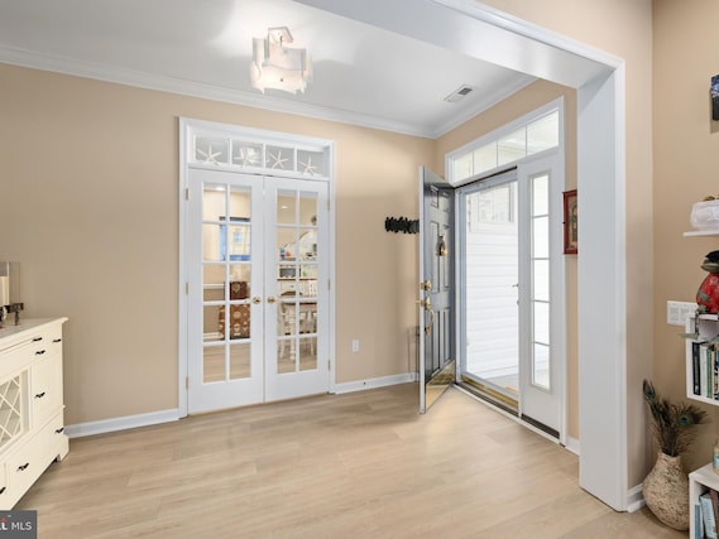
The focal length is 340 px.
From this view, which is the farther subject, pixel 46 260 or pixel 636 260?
pixel 46 260

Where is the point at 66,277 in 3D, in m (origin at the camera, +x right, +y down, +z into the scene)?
(-2.21, 0.06, 2.50)

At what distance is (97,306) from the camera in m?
2.58

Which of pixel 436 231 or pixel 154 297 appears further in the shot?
pixel 436 231

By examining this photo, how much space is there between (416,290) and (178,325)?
239cm

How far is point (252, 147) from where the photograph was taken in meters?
3.14

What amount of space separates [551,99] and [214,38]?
244 centimetres

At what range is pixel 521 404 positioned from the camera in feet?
9.32

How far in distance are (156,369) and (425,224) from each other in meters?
2.58

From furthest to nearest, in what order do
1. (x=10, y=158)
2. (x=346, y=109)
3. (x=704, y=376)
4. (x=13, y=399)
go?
(x=346, y=109) > (x=10, y=158) > (x=13, y=399) > (x=704, y=376)

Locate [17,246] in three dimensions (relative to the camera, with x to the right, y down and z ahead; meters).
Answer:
(-2.46, -0.16, 2.38)

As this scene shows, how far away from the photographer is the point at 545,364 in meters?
2.74

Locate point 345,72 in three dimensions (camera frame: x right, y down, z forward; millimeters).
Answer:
(-114, -1577, 2695)

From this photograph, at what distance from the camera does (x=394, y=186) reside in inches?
146

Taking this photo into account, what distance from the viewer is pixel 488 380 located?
357 cm

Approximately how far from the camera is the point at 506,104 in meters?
2.94

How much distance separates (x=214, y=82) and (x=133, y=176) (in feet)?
3.38

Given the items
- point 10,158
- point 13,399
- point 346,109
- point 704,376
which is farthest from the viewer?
point 346,109

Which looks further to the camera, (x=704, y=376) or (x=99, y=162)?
(x=99, y=162)

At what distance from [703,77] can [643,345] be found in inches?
53.8

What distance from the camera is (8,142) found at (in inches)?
93.3

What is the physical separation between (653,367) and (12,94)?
451cm

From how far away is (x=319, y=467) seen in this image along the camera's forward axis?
84.8 inches
